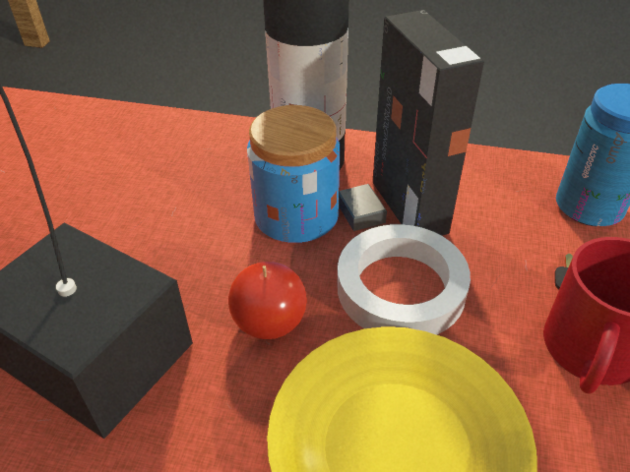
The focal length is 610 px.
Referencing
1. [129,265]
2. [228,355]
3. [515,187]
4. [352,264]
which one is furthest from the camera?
[515,187]

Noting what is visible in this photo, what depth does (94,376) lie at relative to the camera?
0.389m

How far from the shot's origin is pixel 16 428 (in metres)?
0.433

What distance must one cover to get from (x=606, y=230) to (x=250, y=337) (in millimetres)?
349

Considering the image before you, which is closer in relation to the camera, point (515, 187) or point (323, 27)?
point (323, 27)

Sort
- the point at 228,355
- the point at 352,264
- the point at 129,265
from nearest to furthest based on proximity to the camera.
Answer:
the point at 129,265 < the point at 228,355 < the point at 352,264

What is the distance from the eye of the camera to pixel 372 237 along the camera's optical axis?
534 mm

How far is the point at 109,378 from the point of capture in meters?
0.403

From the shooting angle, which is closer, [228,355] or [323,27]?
[228,355]

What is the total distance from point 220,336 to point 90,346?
0.123 metres

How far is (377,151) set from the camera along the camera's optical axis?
59.1cm

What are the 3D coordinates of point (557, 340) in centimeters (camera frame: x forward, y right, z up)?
(46.0, 18.4, -8.0)

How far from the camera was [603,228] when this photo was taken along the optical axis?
57.4cm

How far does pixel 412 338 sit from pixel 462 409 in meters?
0.062

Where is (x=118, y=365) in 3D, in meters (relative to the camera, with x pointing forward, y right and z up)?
(0.406, -0.132, -0.087)

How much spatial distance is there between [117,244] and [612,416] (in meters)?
0.436

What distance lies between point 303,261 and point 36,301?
22.5cm

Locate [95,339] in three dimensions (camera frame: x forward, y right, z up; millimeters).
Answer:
(390, -141, -67)

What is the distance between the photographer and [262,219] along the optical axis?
0.554 metres

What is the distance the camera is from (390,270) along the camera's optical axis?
538 mm

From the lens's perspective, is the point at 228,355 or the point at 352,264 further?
the point at 352,264

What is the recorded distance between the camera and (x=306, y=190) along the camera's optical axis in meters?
0.515

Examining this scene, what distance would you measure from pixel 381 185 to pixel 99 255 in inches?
11.11
